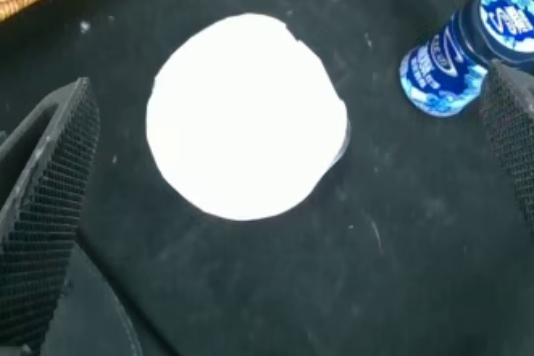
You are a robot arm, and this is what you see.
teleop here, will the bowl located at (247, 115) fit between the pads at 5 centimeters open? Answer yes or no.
No.
